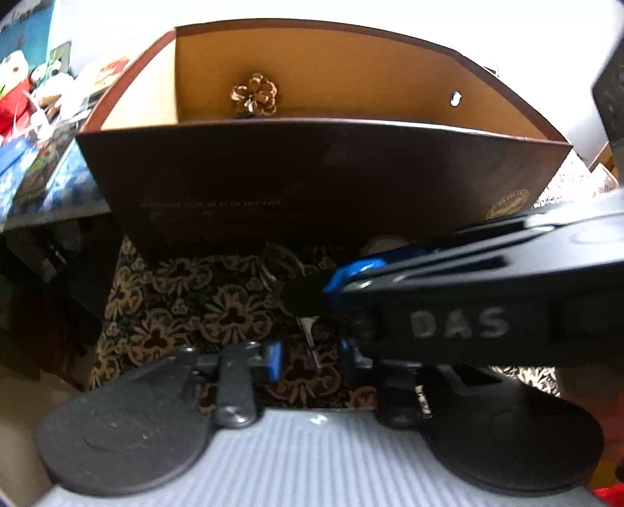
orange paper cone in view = N
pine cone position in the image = (254, 94)
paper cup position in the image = not in the image
